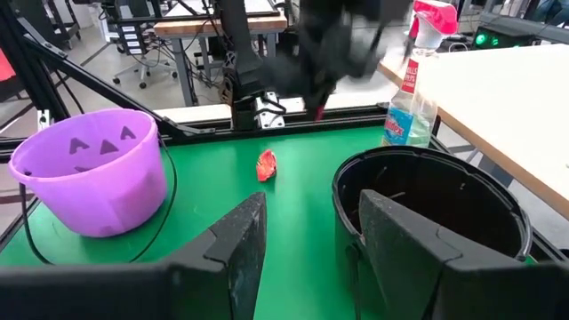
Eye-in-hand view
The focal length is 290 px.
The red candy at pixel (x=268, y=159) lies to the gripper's left.
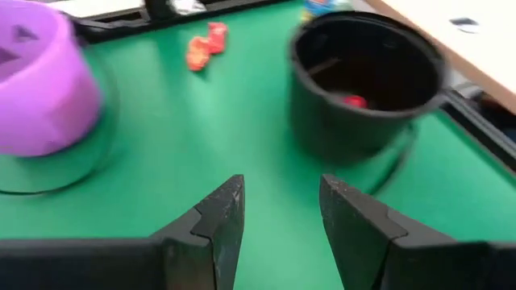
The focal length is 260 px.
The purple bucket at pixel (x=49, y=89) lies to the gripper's left.
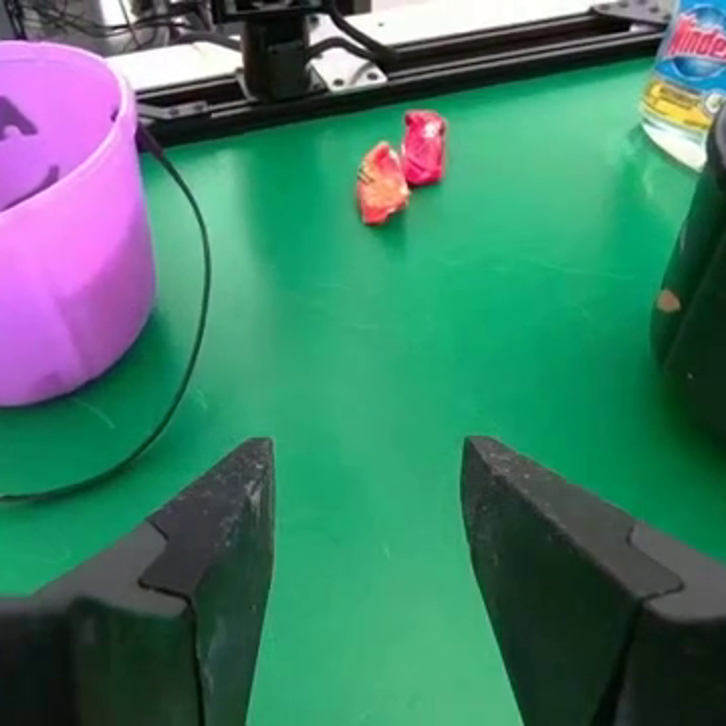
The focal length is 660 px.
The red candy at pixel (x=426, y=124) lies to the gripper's right.
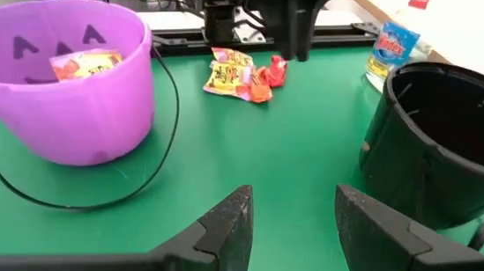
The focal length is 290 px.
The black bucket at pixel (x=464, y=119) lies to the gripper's right.
